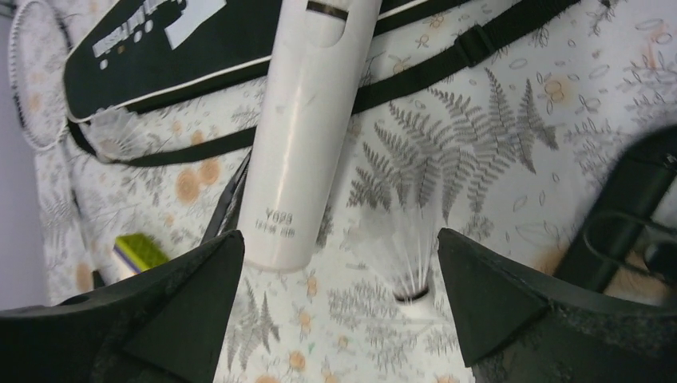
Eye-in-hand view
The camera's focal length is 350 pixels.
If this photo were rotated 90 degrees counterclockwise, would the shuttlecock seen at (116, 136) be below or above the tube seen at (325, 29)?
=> Below
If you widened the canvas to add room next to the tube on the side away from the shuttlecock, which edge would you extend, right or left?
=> Right
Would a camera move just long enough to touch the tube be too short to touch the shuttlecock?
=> Yes
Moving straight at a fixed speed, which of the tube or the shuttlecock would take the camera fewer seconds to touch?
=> The tube
